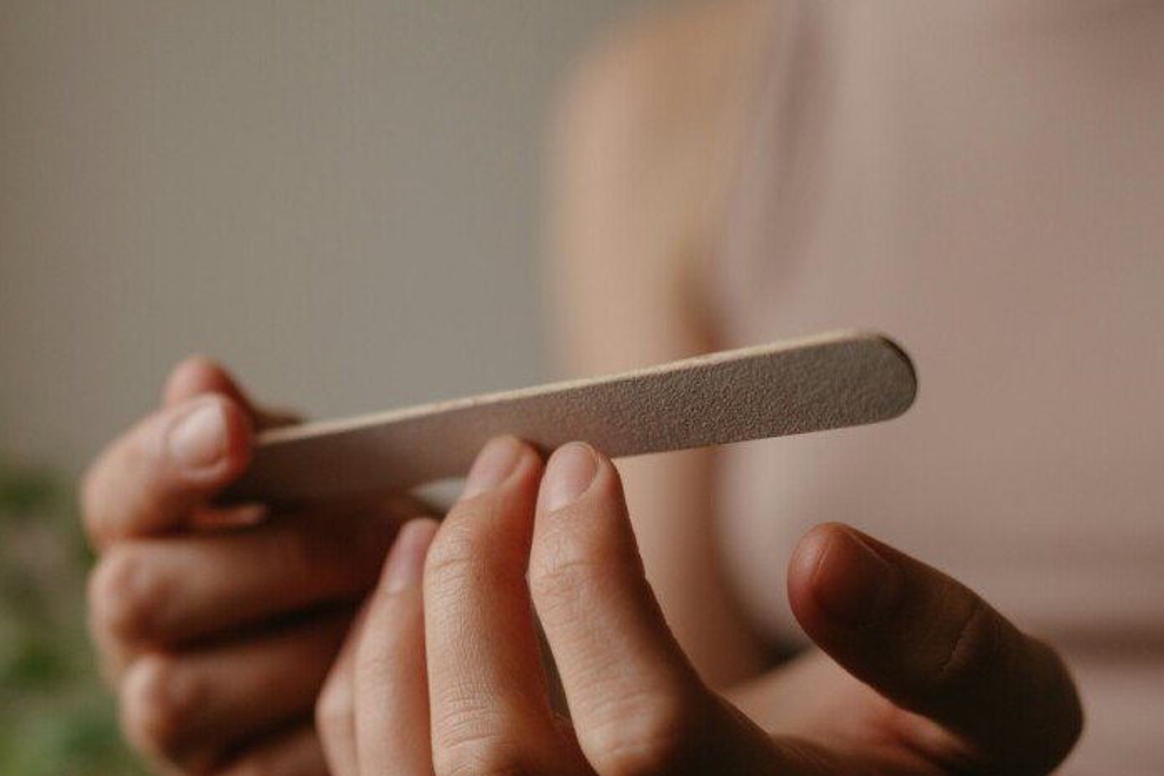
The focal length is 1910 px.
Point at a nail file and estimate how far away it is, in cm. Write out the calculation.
Pixel: (596, 416)
Edges: (229, 494), (913, 367)
Apparent size = sqrt((913 - 229)**2 + (494 - 367)**2) = 696 px
Physical size ~ 13.5 cm
Distance = focal length * physical size / apparent size = 1910 * 13.5 / 696 = 37.0 cm
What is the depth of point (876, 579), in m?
0.36
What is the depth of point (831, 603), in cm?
36.5
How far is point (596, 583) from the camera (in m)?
0.37
